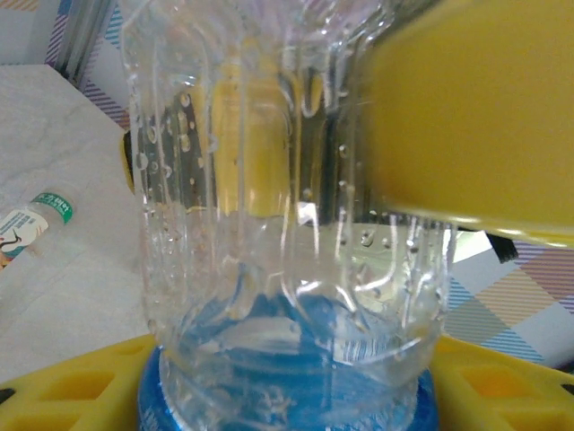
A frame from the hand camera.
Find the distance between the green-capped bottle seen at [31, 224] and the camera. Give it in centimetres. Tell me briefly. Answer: The z-distance from the camera to the green-capped bottle seen at [31, 224] is 32.4 cm.
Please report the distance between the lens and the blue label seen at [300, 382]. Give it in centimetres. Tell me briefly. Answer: From the lens, the blue label seen at [300, 382] is about 6.2 cm away.
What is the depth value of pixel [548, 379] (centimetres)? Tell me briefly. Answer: Pixel [548, 379] lies at roughly 6.5 cm from the camera.
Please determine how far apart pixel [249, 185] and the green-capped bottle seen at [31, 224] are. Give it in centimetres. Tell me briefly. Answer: Measured point to point, pixel [249, 185] and the green-capped bottle seen at [31, 224] are 34.5 cm apart.
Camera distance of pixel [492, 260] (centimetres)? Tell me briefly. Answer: Pixel [492, 260] has a depth from the camera of 55.4 cm.
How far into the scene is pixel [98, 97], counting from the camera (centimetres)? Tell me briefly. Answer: Looking through the camera, pixel [98, 97] is about 66.7 cm away.
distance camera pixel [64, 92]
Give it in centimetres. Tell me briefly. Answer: From the lens, pixel [64, 92] is about 56.8 cm away.
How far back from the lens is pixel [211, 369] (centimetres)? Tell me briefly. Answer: The depth of pixel [211, 369] is 6.5 cm.
